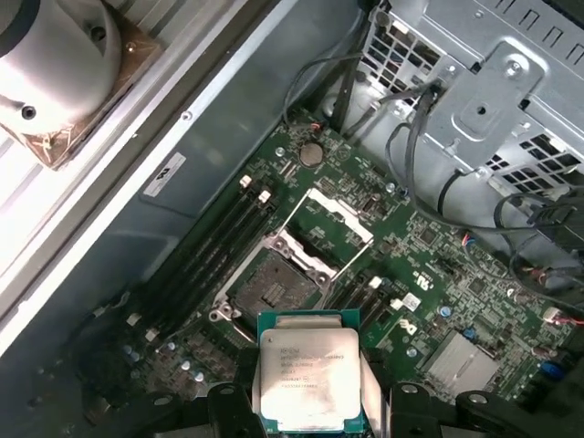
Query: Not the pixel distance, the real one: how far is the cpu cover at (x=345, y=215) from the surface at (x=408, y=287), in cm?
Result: Estimated: 8.1 cm.
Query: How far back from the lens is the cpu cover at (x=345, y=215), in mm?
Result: About 311 mm.
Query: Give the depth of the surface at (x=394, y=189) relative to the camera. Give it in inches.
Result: Estimated at 12.3 in.
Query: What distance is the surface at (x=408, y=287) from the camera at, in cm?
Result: The camera is 30.7 cm from the surface at (x=408, y=287).
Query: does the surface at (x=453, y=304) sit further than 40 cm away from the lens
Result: no
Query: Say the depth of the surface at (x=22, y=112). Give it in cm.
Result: Roughly 31.7 cm from the viewpoint.
